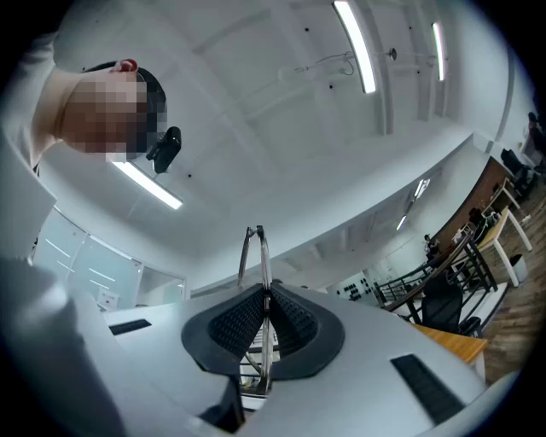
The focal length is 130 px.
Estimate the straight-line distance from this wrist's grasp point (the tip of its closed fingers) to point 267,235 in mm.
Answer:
2088

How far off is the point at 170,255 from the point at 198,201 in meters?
1.330

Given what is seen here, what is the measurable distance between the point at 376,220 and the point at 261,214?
17.373ft

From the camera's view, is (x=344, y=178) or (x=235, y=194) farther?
(x=235, y=194)

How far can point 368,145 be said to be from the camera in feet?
7.062

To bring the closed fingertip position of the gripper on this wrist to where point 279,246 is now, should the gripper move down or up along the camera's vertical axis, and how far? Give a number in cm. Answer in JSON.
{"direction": "down", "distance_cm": 37.9}

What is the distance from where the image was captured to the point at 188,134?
1702 mm

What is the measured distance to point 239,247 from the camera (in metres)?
2.352

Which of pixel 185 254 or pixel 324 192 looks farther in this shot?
pixel 185 254

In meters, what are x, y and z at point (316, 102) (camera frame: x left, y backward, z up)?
(-0.766, -1.714, 1.984)

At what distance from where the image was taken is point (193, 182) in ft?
7.594

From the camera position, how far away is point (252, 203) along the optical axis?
9.379 feet

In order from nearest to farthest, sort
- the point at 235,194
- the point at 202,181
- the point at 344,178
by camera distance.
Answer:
the point at 344,178 < the point at 202,181 < the point at 235,194

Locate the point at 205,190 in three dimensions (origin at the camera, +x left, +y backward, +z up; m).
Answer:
(1.396, -2.516, 0.579)

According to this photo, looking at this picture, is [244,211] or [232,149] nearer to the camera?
[232,149]

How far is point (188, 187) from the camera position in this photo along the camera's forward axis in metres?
2.362

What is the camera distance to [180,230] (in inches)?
111.28

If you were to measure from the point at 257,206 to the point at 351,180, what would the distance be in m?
1.877

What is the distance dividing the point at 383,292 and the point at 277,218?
21.470ft

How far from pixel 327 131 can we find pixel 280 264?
5075mm

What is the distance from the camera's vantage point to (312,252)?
5.640 m

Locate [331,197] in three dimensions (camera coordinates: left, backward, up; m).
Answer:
(-0.975, -1.974, 0.335)

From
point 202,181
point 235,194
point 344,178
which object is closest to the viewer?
point 344,178

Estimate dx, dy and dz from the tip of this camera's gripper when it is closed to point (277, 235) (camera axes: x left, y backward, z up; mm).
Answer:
(-108, -1974, -223)

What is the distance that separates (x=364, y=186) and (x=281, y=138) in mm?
1663

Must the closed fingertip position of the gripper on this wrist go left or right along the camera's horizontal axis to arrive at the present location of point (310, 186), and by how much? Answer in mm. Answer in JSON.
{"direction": "right", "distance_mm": 745}

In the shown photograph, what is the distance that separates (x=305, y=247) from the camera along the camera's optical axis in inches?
74.12
